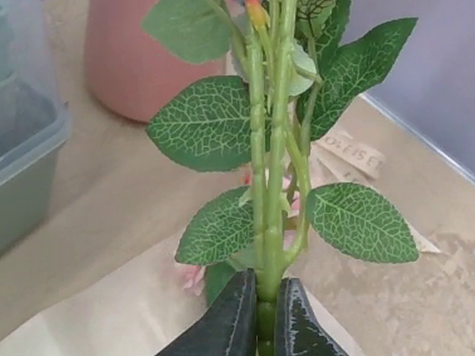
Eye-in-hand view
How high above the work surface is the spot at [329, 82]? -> 30.9 cm.
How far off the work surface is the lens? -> 40.1 cm.
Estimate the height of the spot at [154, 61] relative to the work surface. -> 8.0 cm.
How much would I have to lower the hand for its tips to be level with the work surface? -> 27.2 cm.
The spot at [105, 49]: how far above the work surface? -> 6.9 cm.
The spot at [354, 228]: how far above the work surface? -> 29.2 cm.
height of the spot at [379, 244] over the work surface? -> 29.3 cm.
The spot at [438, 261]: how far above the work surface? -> 0.0 cm.
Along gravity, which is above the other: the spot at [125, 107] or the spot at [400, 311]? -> The spot at [125, 107].
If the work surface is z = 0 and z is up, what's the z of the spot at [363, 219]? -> 29.4 cm.
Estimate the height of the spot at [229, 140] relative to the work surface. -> 29.1 cm.
